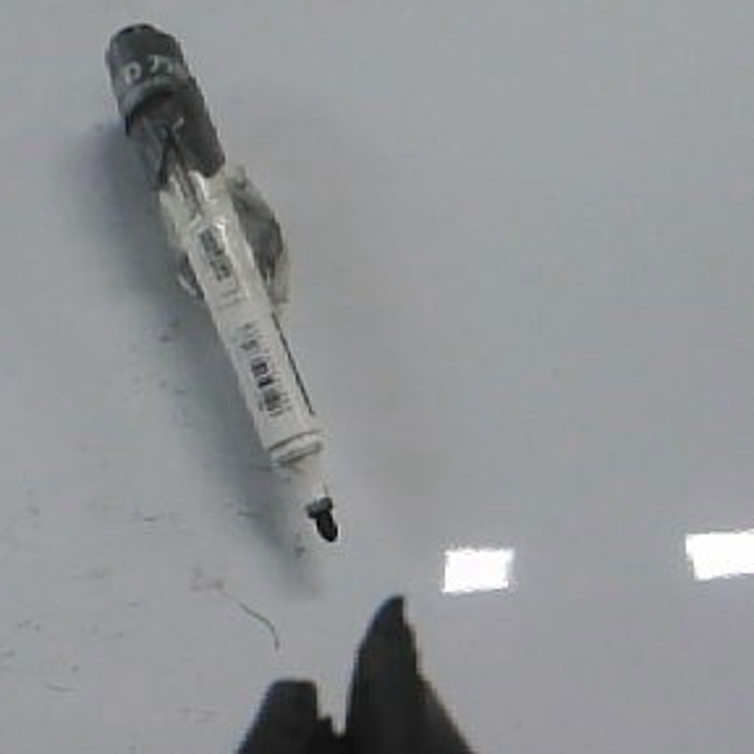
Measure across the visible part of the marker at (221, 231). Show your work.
Physical span ~ 13.9 cm
Edge pixels: (144, 24), (336, 537)
Apparent span = sqrt((336 - 144)**2 + (537 - 24)**2) = 548 px
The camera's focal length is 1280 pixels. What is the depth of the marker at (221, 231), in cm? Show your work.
Distance from the camera = focal length * physical span / apparent span = 1280 * 13.9 / 548 = 32.5 cm
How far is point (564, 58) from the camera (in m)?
0.352
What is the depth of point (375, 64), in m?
0.353
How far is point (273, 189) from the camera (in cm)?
34.8
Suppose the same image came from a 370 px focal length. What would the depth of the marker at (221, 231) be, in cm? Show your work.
Distance from the camera = focal length * physical span / apparent span = 370 * 13.9 / 548 = 9.4 cm
